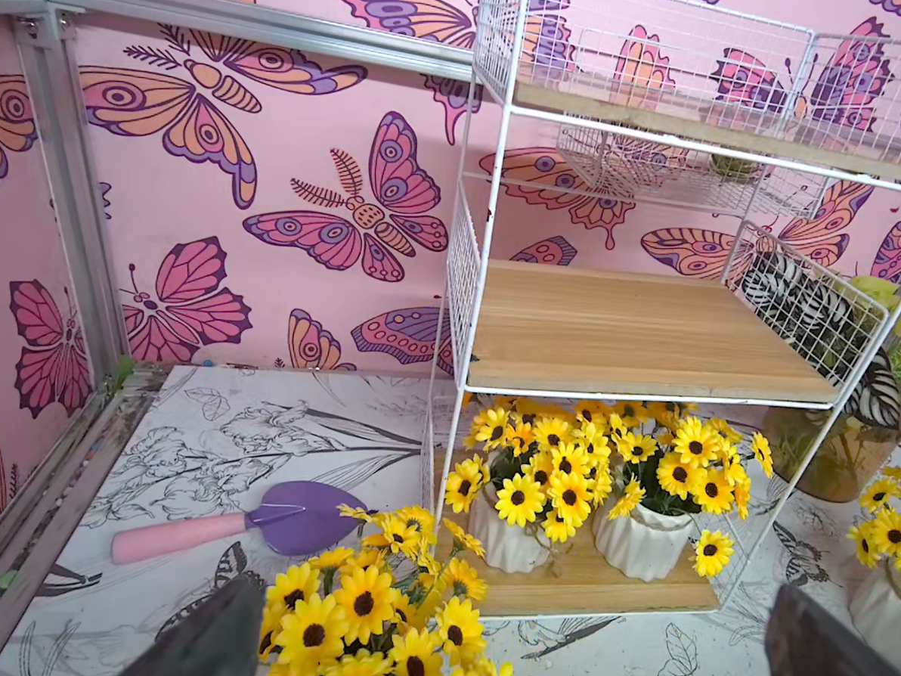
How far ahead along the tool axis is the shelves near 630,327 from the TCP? roughly 31.5 cm
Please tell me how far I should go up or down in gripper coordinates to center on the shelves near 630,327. down by 10.7 cm
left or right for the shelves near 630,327 right
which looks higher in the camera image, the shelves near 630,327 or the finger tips the shelves near 630,327
